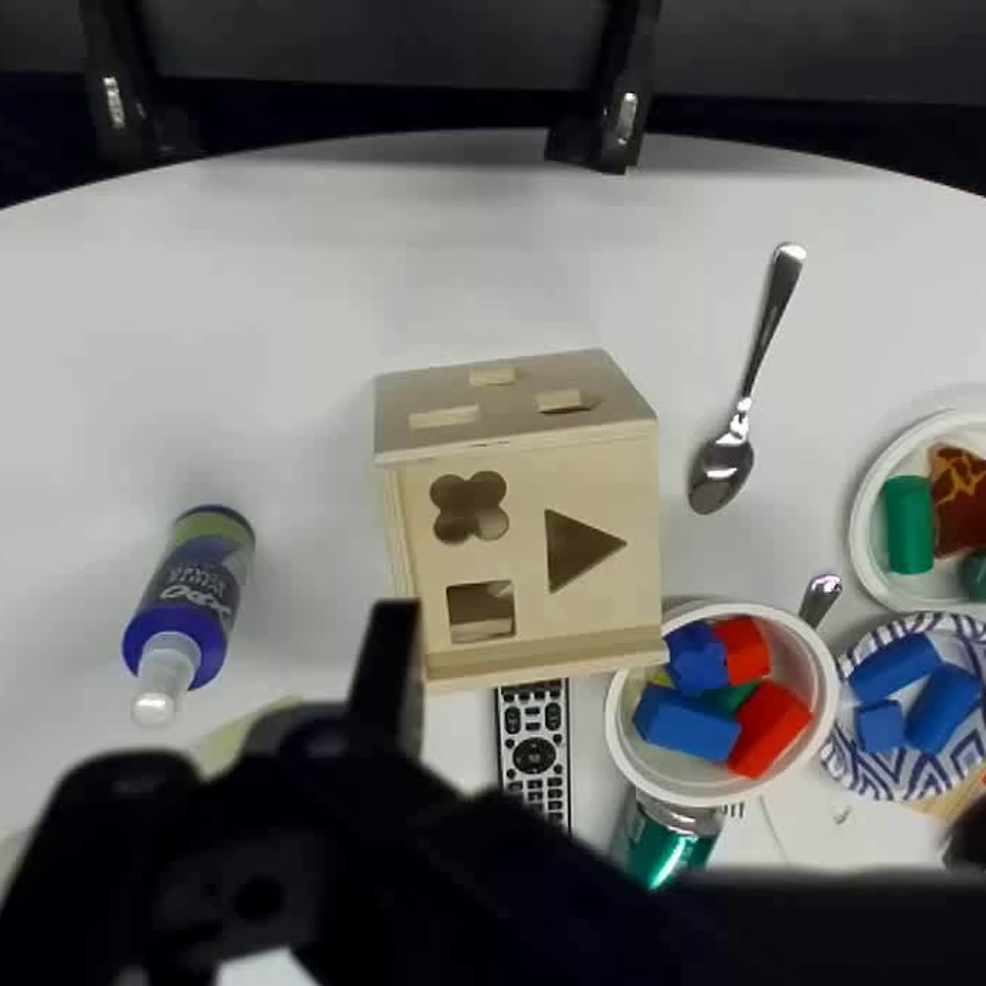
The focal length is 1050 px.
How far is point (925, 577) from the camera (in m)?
0.72
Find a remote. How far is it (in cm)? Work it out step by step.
Pixel: (546, 777)
Endpoints: (498, 756), (568, 754)
Apparent span = √((568 − 498)² + (756 − 754)²) = 70 px
Physical span ≈ 5.0 cm
Distance from the camera = focal length × physical span ÷ apparent span = 1050 × 5.0 ÷ 70 = 75.0 cm
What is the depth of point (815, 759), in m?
0.78
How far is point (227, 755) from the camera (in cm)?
67.3
